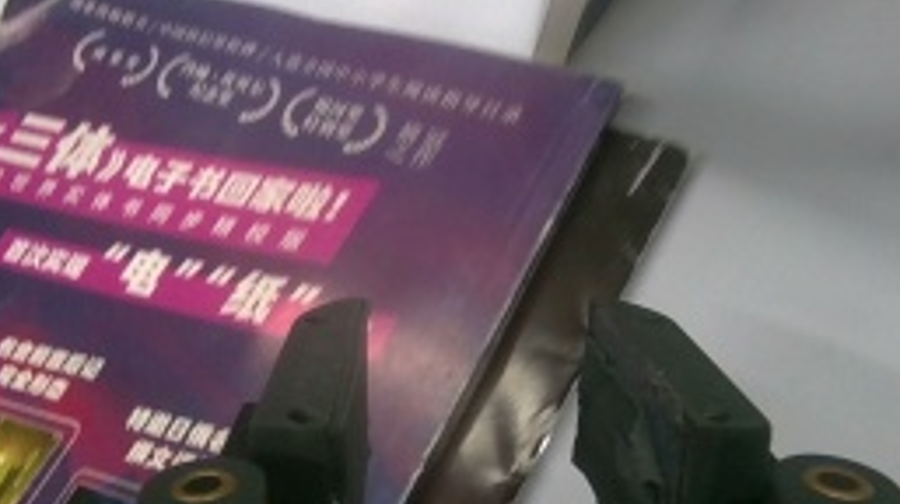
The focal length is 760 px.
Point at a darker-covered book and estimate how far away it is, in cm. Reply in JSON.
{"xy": [544, 397], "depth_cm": 15.0}
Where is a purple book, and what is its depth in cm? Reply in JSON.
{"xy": [120, 271], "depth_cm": 18.3}
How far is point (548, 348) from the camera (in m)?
0.154
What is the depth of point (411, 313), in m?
0.158
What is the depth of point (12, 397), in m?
0.174
